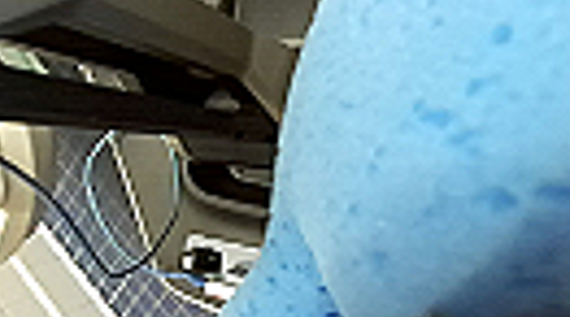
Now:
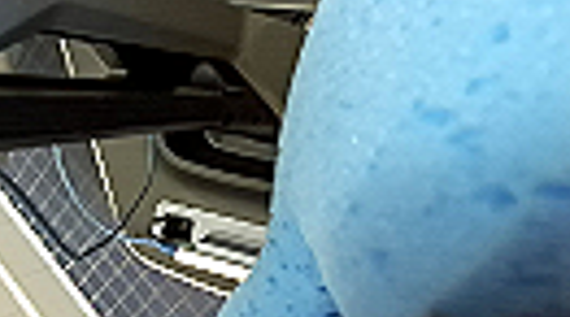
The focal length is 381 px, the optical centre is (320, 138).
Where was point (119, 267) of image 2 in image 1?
[158, 298]
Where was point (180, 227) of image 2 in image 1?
[209, 259]
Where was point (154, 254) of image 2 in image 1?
[185, 286]
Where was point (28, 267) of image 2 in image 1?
[73, 301]
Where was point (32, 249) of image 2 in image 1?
[77, 284]
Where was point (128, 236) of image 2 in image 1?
[160, 271]
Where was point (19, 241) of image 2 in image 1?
[66, 277]
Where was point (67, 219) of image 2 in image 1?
[108, 254]
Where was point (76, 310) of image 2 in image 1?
out of view
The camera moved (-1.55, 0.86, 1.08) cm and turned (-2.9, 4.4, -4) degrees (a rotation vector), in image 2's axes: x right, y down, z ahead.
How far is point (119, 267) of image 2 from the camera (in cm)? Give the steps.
In image 1: (158, 298)
Lens distortion: small
Without the rotation = (158, 298) rotated by (2.9, -4.4, 4) degrees = (115, 268)
Shift in x = 115 − 119 = -4 px, too small to triangulate
Depth by eye ≈ 93.1 cm
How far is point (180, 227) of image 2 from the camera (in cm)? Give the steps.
In image 1: (209, 259)
Lens distortion: small
Without the rotation = (209, 259) rotated by (2.9, -4.4, 4) degrees = (171, 232)
Shift in x = 171 − 180 = -9 px, too small to triangulate
Depth by eye ≈ 44.5 cm
